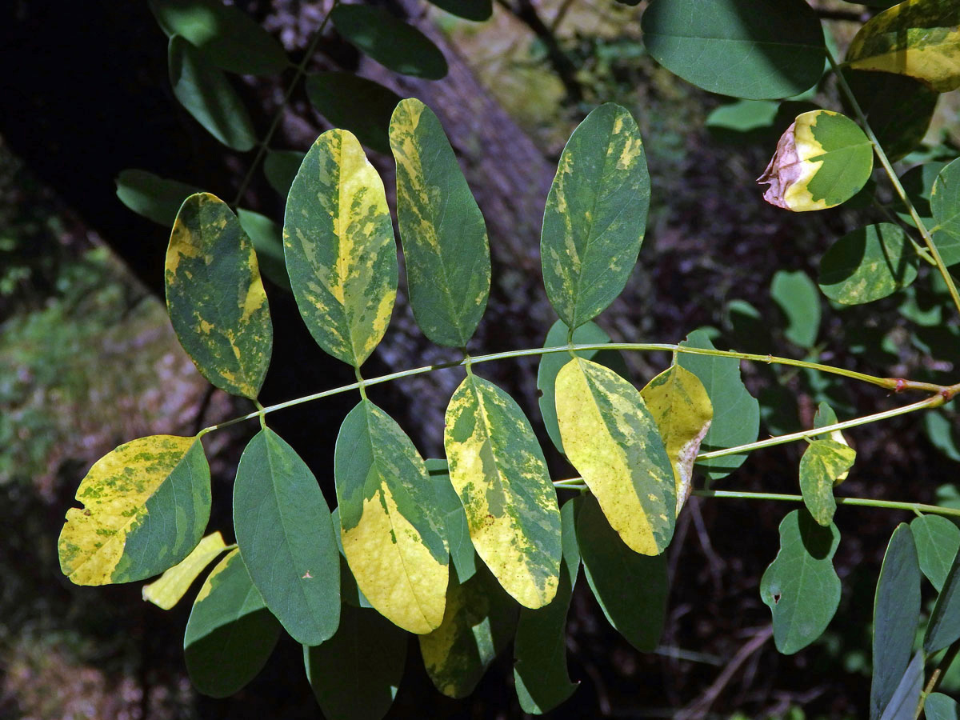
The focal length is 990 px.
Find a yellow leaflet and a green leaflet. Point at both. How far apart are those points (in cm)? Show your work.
Yellow leaflet: at (618, 453), depth ~ 17.1 cm
Green leaflet: at (438, 229), depth ~ 17.7 cm
Gap in the image plane ~ 5.0 cm
Depth gap = 17.7 - 17.1 = 0.6 cm
Total distance = sqrt(gap in the image plane**2 + depth gap**2) = sqrt(5.0**2 + 0.6**2) = 5.0 cm
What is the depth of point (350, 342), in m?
0.181
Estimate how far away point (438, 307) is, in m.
0.181
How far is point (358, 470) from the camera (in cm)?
17.3
